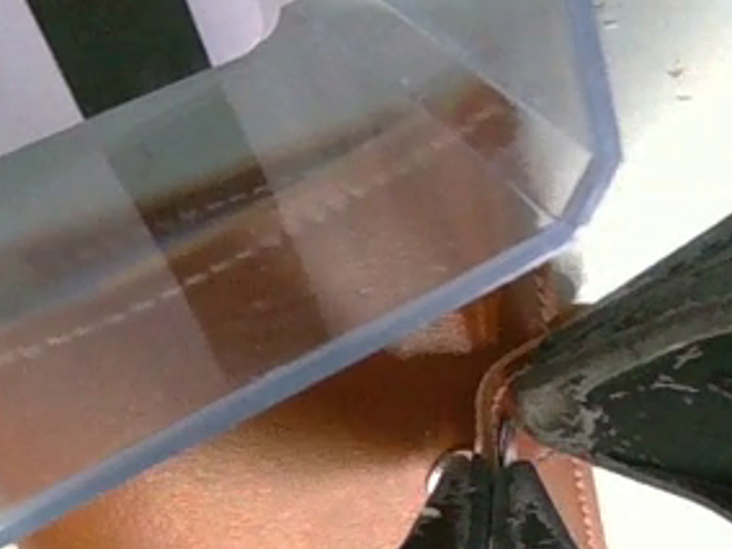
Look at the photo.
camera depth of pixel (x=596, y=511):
19.8 cm
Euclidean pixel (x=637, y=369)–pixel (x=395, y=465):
3.7 cm
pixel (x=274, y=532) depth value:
14.8 cm
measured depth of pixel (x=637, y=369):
13.3 cm
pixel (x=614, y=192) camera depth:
16.3 cm
